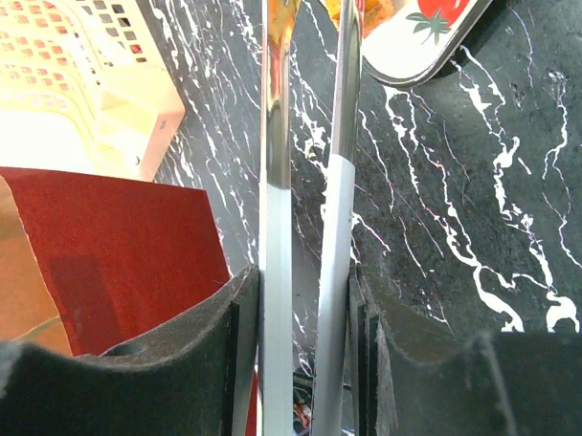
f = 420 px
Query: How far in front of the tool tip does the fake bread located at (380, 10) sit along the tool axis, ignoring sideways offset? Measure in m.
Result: Something like 0.188 m.
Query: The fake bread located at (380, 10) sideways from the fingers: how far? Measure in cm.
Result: That's 4.4 cm right.
